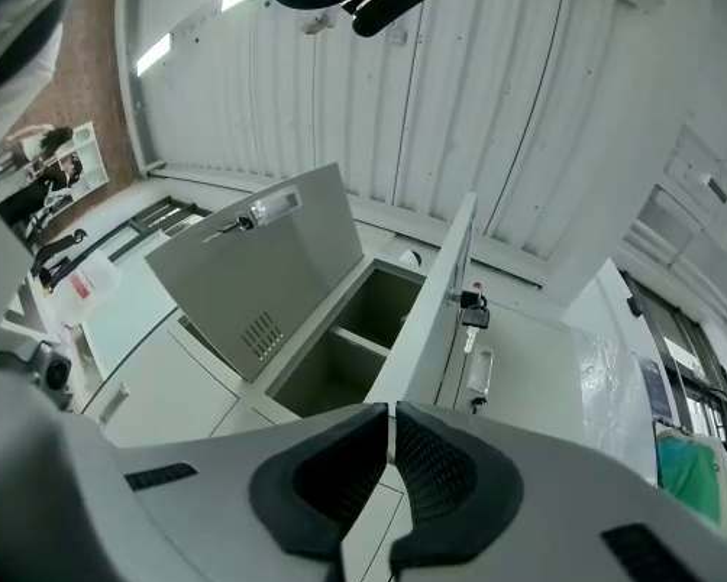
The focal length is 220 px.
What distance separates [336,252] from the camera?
51.2 cm

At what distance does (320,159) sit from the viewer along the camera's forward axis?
65.67 inches

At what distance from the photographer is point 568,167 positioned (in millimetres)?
848

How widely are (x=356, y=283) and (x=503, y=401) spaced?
411 mm

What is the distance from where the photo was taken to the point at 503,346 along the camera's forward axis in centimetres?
40.3

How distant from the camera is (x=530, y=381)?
0.342 meters

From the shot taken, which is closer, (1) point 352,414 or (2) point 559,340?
(1) point 352,414

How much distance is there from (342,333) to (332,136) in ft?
5.370

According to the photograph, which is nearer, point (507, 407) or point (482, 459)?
point (482, 459)

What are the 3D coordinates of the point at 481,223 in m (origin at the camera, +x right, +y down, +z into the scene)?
(0.829, -0.487, 1.377)

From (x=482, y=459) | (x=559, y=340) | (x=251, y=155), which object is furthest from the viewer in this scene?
(x=251, y=155)

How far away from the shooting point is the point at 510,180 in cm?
109.4

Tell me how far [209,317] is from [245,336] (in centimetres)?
6.9

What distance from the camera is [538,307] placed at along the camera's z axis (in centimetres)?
112.5

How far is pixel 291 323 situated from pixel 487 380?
388 mm

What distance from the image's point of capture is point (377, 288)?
0.632m

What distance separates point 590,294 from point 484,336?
1.735m

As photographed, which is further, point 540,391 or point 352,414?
point 540,391

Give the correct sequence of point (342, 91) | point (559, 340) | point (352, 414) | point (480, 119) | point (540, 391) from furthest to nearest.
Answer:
1. point (342, 91)
2. point (480, 119)
3. point (559, 340)
4. point (540, 391)
5. point (352, 414)

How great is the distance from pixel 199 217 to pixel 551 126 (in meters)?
3.524

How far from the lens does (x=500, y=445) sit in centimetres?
5.4

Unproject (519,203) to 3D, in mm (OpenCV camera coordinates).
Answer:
(997, -583, 1152)

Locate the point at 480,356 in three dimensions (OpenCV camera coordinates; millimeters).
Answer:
(230, 133, 387)
